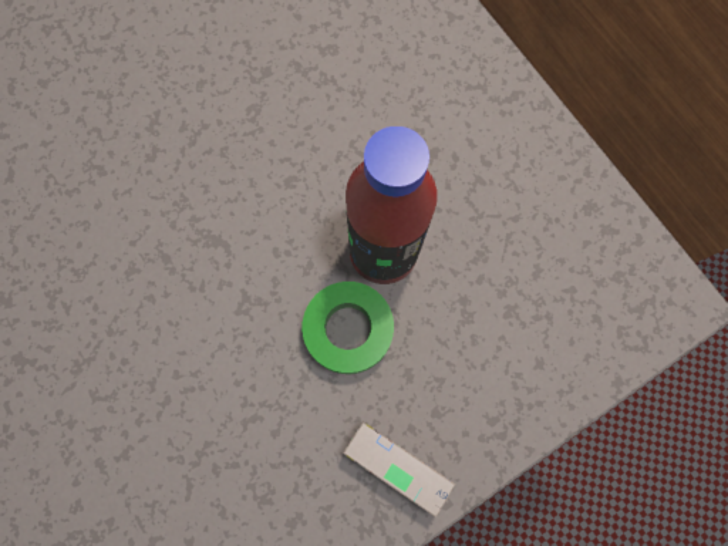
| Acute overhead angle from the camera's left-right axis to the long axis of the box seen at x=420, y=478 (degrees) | 33 deg |
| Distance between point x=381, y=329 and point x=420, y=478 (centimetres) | 9.8 cm |
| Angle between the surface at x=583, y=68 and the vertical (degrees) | 0 deg |
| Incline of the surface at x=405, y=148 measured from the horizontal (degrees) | 0 deg |
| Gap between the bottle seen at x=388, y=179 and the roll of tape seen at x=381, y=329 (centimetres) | 0.7 cm |
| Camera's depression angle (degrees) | 76 deg |
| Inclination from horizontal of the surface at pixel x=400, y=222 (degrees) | 69 deg |
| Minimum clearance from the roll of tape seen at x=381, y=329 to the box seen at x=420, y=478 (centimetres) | 3.2 cm |
